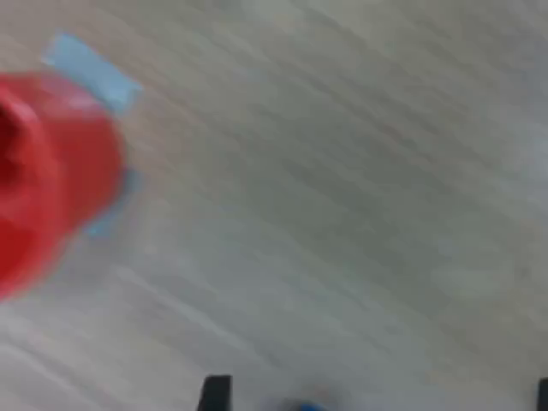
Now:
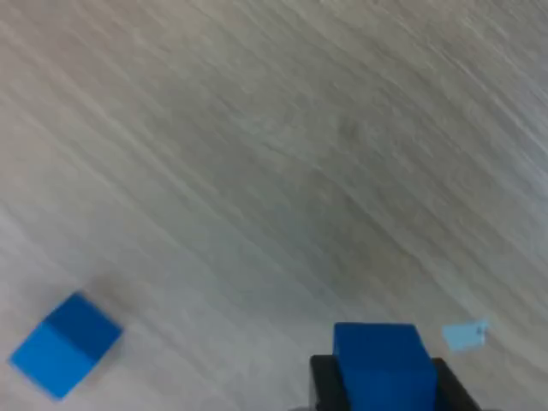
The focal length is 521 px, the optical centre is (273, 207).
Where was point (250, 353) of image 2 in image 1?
out of view
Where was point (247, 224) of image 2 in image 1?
[452, 341]
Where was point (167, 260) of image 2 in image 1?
[389, 372]
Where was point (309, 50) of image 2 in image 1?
[497, 222]
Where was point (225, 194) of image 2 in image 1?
[434, 322]
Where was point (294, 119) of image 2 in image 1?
[486, 268]
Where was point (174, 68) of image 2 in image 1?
[395, 242]
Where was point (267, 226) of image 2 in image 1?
[468, 341]
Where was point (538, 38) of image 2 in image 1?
out of view
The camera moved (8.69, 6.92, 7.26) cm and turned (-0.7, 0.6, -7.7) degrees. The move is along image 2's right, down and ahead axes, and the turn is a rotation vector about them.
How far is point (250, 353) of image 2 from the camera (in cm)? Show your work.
Match in image 1: out of view, so can't triangulate
Depth ~ 21.2 cm
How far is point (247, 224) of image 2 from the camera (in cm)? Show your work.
Match in image 1: (452, 341)
Lens distortion: small
Without the rotation = (452, 341) rotated by (0.7, -0.6, 7.7) degrees = (426, 356)
Shift in x = 426 - 247 = 179 px
Pixels from centre = 426 - 273 = 153 px
Depth = (focal length * move right - pixels from centre * move ahead) / shift = (521 * 8.69 - 153 * 7.26) / 179 = (4527.49 - 1110.78) / 179 = 3416.71 / 179 = 19.1 cm
